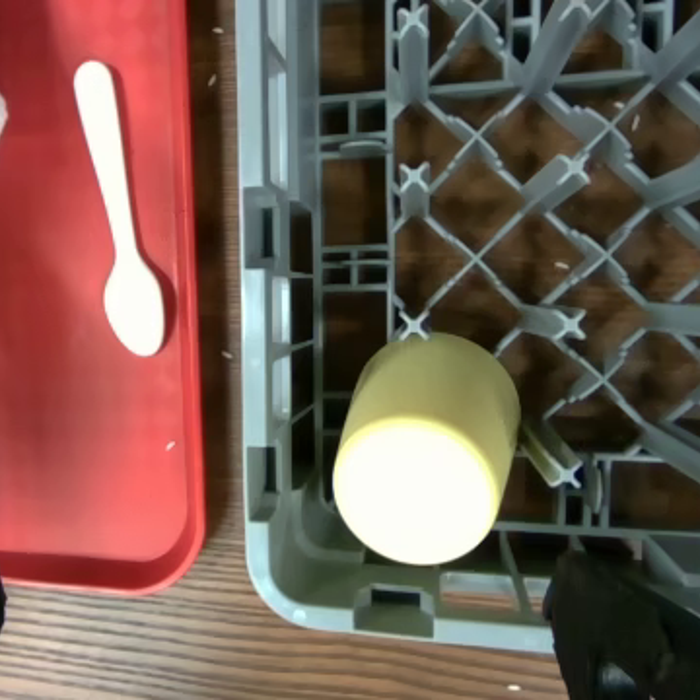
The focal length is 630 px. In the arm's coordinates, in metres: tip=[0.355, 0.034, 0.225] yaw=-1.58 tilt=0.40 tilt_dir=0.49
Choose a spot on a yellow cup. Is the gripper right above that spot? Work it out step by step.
Yellow cup: at (428, 438)
Where the gripper would land: (345, 423)
Gap right in the image: about 0.027 m
Gap up in the image: about -0.002 m
Image right, in the arm's axes = (cos(yaw), sin(yaw)) = (cos(-1.58), sin(-1.58)) = (-0.009, -1.000)
Image up, in the arm's axes = (-sin(yaw), cos(yaw)) = (1.000, -0.009)
Move = gap right * image right + gap up * image up = 0.027 * (-0.009, -1.000) + (-0.002) * (1.000, -0.009) = (-0.002, -0.027) m
New position = tip + move = (0.355, 0.034) + (-0.002, -0.027) = (0.353, 0.007) m
Length of the move = sqrt((-0.002)^2 + (-0.027)^2) = 0.027 m
Lined up (within 0.02 m)? 0.027 >= 0.02, so no
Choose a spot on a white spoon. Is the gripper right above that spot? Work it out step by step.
White spoon: at (131, 290)
Where the gripper would land: (345, 423)
Gap right in the image: about -0.124 m
Gap up in the image: about 0.047 m
Image right, in the arm's axes = (cos(yaw), sin(yaw)) = (cos(-1.58), sin(-1.58)) = (-0.009, -1.000)
Image up, in the arm's axes = (-sin(yaw), cos(yaw)) = (1.000, -0.009)
Move = gap right * image right + gap up * image up = -0.124 * (-0.009, -1.000) + 0.047 * (1.000, -0.009) = (0.048, 0.124) m
New position = tip + move = (0.355, 0.034) + (0.048, 0.124) = (0.403, 0.158) m
Length of the move = sqrt(0.048^2 + 0.124^2) = 0.133 m
Lined up (within 0.02 m)? 0.133 >= 0.02, so no
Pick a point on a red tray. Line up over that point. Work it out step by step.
Red tray: at (57, 419)
Where the gripper would land: (345, 423)
Gap right in the image: about -0.177 m
Gap up in the image: about -0.027 m
Image right, in the arm's axes = (cos(yaw), sin(yaw)) = (cos(-1.58), sin(-1.58)) = (-0.009, -1.000)
Image up, in the arm's axes = (-sin(yaw), cos(yaw)) = (1.000, -0.009)
Move = gap right * image right + gap up * image up = -0.177 * (-0.009, -1.000) + (-0.027) * (1.000, -0.009) = (-0.025, 0.177) m
New position = tip + move = (0.355, 0.034) + (-0.025, 0.177) = (0.330, 0.211) m
Length of the move = sqrt((-0.025)^2 + 0.177^2) = 0.179 m
Lined up before moving (within 0.02 m)? 0.179 >= 0.02, so no
